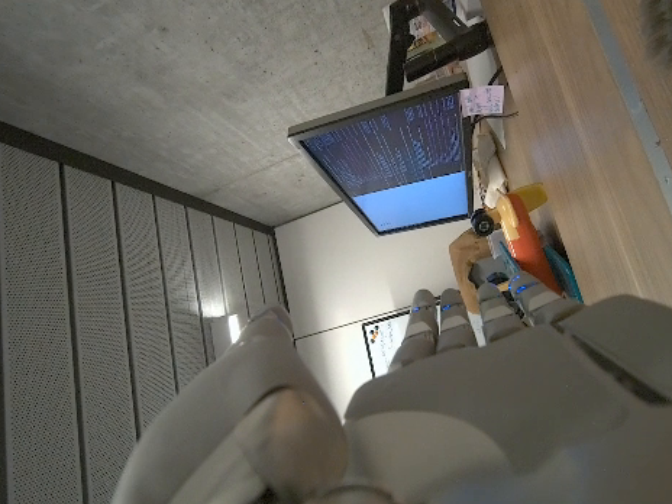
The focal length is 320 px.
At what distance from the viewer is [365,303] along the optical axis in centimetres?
232.6

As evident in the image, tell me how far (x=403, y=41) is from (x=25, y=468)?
153.7 cm

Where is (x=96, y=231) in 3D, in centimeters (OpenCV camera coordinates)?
(-97.8, -7.4, 148.1)

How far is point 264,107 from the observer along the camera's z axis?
4.834 ft

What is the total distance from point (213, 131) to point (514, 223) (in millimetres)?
1387

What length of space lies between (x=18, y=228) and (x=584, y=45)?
1.614 meters

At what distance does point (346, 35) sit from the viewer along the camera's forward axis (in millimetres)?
1213

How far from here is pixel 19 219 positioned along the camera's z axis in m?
1.256

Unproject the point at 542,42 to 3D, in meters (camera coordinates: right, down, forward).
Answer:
(0.242, -0.224, 0.357)

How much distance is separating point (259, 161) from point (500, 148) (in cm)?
130.2

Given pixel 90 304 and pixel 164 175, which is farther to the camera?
pixel 164 175

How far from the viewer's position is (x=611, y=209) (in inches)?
11.57

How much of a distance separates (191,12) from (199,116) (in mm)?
444

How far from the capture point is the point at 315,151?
2.431ft

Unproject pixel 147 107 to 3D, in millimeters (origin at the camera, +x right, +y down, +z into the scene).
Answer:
(-712, -505, 1369)

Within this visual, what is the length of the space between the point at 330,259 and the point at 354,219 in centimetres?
33.5

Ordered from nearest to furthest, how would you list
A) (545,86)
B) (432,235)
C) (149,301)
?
(545,86) < (149,301) < (432,235)

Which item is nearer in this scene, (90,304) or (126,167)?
(90,304)

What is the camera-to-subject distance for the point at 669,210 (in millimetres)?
215

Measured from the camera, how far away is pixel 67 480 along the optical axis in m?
1.119

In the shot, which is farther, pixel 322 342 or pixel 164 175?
pixel 322 342

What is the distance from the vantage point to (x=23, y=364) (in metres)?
1.130

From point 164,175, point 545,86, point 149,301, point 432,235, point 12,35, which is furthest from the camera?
point 432,235
